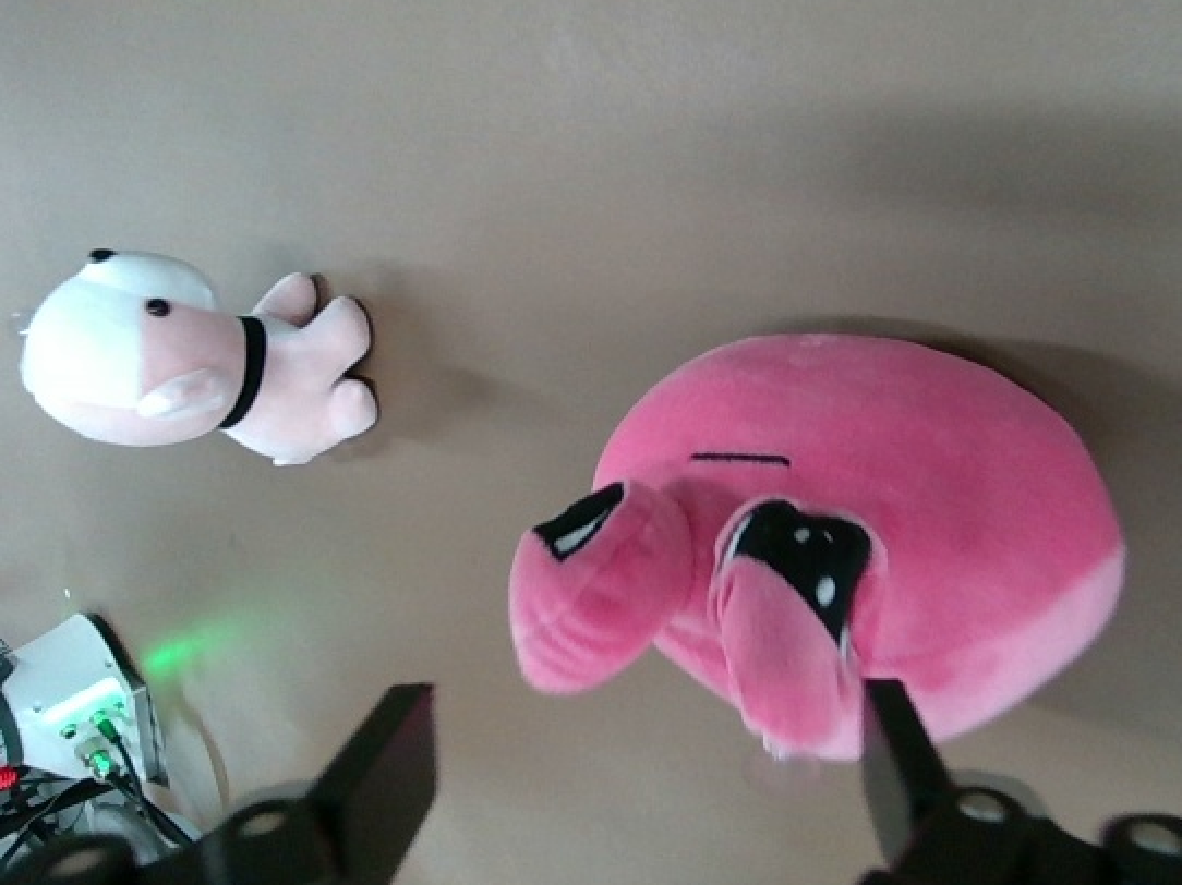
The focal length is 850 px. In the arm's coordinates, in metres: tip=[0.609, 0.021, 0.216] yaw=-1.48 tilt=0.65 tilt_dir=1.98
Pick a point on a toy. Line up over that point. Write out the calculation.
Toy: at (873, 548)
Spot straight below the gripper: (776, 595)
Offset right in the image ≈ 0.011 m
Offset up in the image ≈ 0.002 m
Image right, in the arm's axes = (cos(yaw), sin(yaw)) = (cos(-1.48), sin(-1.48)) = (0.091, -0.996)
Image up, in the arm's axes = (-sin(yaw), cos(yaw)) = (0.996, 0.091)
Move = offset right * image right + offset up * image up = 0.011 * (0.091, -0.996) + 0.002 * (0.996, 0.091) = (0.003, -0.011) m
Goal = tip + move = (0.609, 0.021) + (0.003, -0.011) = (0.612, 0.010) m
Distance to move = sqrt(0.003^2 + (-0.011)^2) = 0.011 m
Lined up before moving (within 0.02 m)? 0.011 < 0.02, so yes
